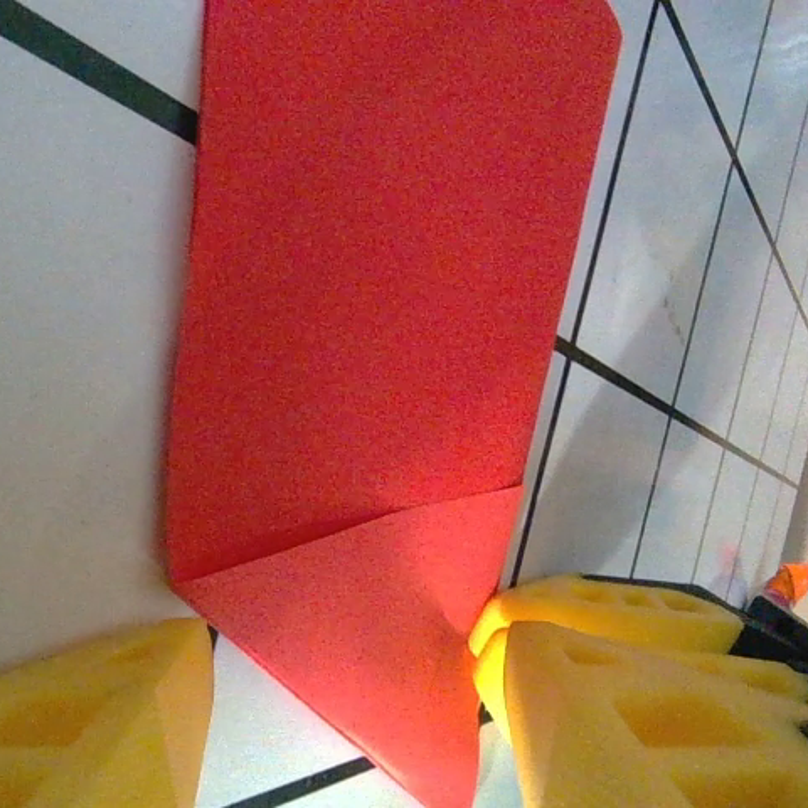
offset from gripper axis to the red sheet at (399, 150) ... 0.007 metres to the right, 0.062 metres up
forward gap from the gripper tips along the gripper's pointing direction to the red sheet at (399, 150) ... 0.048 metres
